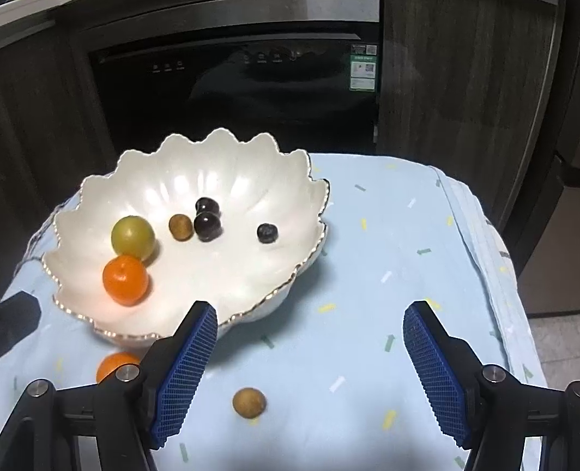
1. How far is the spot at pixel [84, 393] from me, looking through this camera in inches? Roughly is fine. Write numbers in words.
three inches
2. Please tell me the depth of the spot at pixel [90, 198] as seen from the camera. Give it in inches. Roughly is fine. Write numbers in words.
thirteen inches
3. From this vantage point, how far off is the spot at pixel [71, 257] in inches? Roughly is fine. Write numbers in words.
eleven inches
